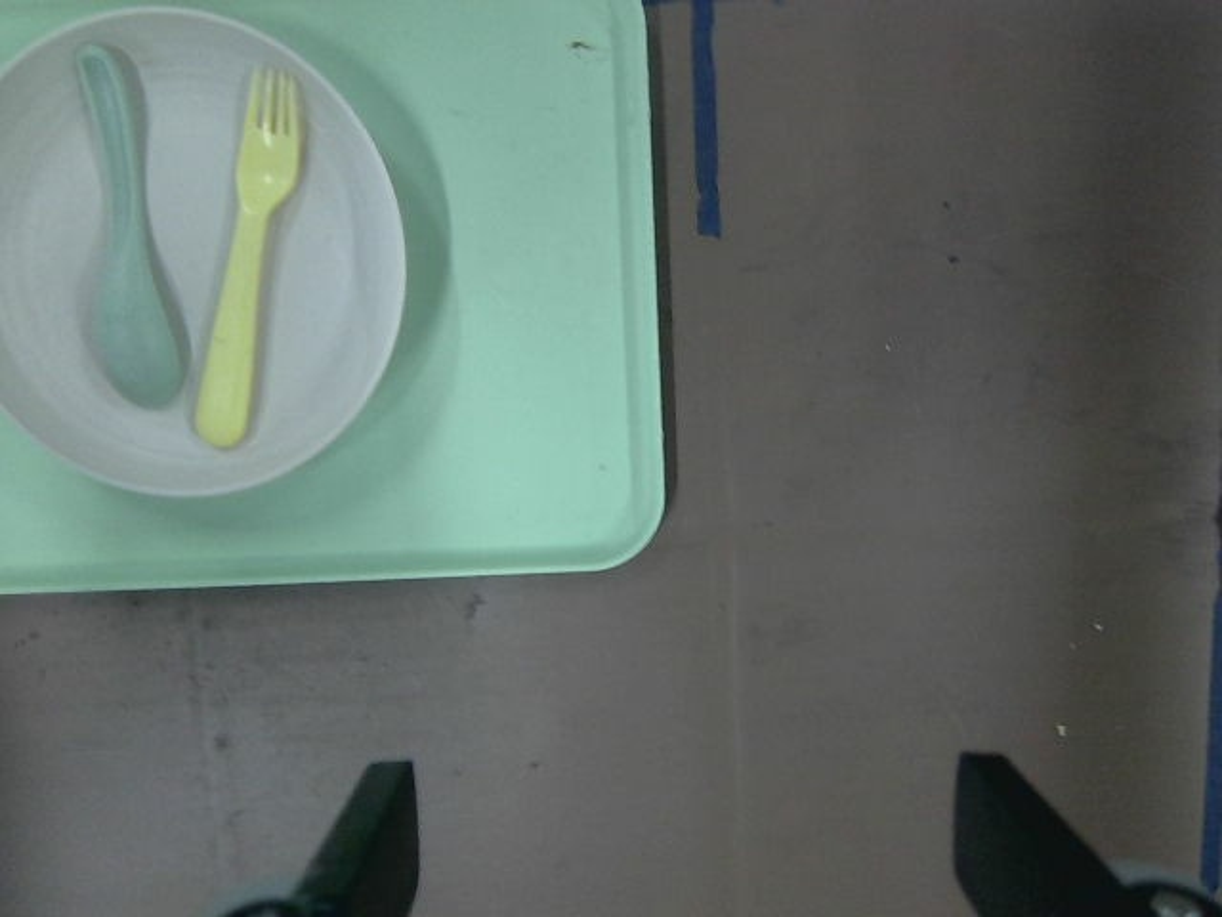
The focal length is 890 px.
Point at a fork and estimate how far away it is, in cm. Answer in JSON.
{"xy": [270, 153], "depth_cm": 37.5}
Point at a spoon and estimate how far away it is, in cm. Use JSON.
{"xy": [138, 339], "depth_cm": 39.2}
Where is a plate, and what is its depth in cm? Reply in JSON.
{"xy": [337, 258], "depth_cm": 39.0}
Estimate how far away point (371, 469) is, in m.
0.403
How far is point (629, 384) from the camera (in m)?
0.399
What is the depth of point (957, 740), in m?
0.425
